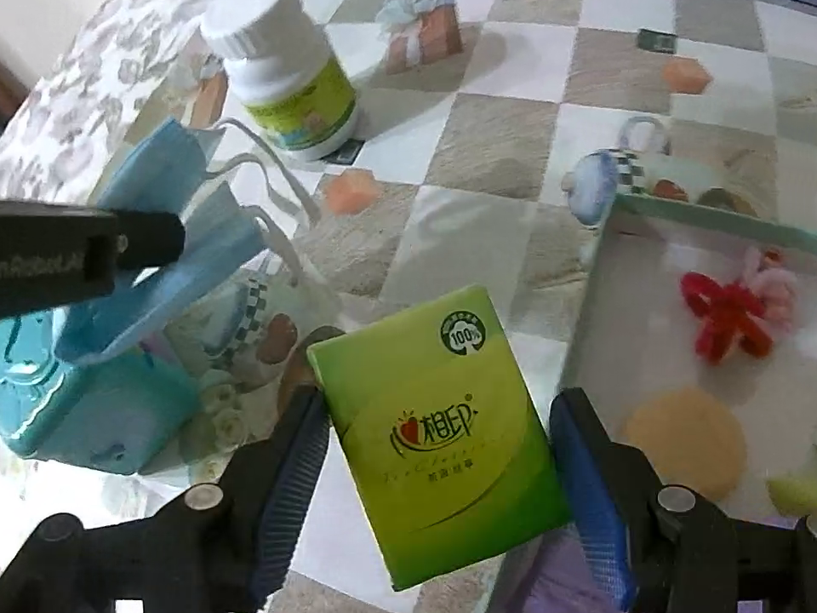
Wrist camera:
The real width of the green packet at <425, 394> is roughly 44 millimeters.
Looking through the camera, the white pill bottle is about 241 millimeters away.
